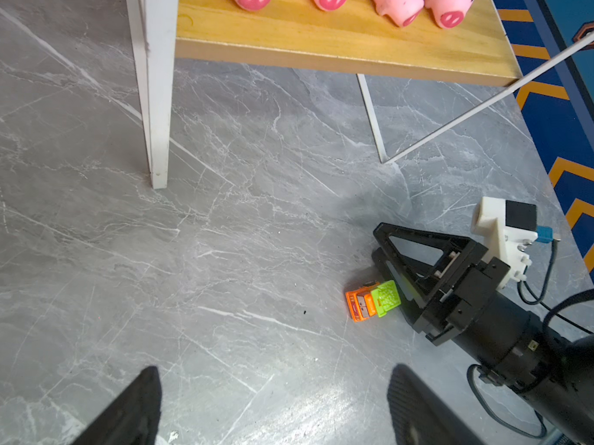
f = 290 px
### How far apart, point to point, are the point at x=283, y=126 and the point at x=196, y=438?
A) 102.3 cm
B) 15.7 cm
C) 29.3 cm
D) 54.7 cm
C

### Find the distance between the point at x=196, y=438 and the camera.
A) 96.4 cm
B) 11.3 cm
C) 23.1 cm
D) 47.1 cm
C

### distance camera the point at x=398, y=168
A) 40.6 cm
B) 27.5 cm
A

### What is the direct line distance between the point at x=436, y=17 and the point at x=163, y=269?
A) 50.5 cm
B) 28.0 cm
B

### Compute the depth of the point at x=122, y=175 in camera coordinates.
A) 24.7 cm
B) 46.0 cm
C) 13.3 cm
A

### Which is farther out, the point at x=163, y=269 or the point at x=199, y=73?
A) the point at x=163, y=269
B) the point at x=199, y=73
B

